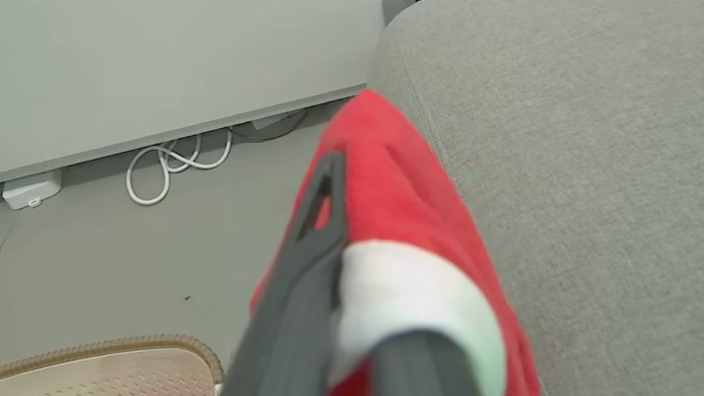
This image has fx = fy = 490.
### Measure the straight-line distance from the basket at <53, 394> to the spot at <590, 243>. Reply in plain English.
Straight line: 52.5 centimetres.

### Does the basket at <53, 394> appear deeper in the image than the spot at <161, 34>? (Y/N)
N.

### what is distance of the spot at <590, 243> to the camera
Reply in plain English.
Roughly 23.4 centimetres from the viewpoint.

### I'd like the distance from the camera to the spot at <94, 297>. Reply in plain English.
The camera is 71.4 centimetres from the spot at <94, 297>.

